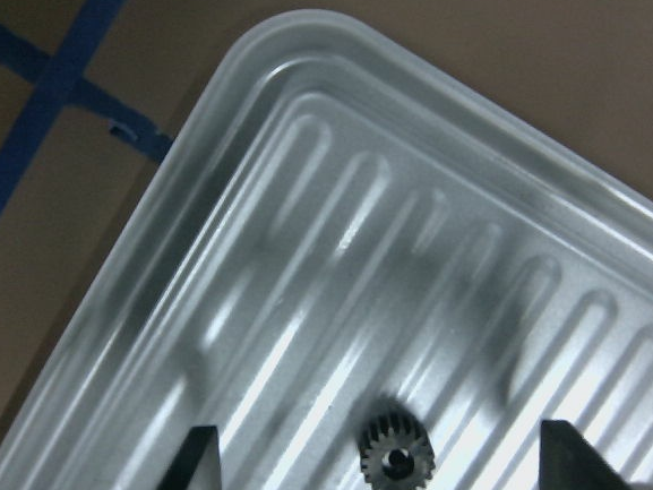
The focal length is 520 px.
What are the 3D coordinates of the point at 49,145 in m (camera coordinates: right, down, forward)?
(-0.082, -0.030, 0.157)

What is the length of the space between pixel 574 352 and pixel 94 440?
0.489ft

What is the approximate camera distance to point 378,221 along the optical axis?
0.509ft

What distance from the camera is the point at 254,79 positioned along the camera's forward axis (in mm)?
150

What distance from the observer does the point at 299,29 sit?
145mm

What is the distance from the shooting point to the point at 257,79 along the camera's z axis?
5.93 inches

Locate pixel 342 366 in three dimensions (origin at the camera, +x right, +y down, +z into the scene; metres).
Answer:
(0.005, 0.037, 0.159)

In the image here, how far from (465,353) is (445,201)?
1.83 inches

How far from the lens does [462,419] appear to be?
0.522 ft

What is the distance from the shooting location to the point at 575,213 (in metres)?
0.152

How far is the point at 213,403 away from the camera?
0.527ft

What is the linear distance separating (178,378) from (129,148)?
0.070 meters

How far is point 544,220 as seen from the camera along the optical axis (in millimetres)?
153

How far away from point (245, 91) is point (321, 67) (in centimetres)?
2.3

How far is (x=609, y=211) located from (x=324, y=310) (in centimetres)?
8.9

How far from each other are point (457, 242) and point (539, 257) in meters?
0.025

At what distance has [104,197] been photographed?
158 millimetres

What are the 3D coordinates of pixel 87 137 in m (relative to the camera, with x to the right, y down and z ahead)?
(-0.071, -0.032, 0.157)
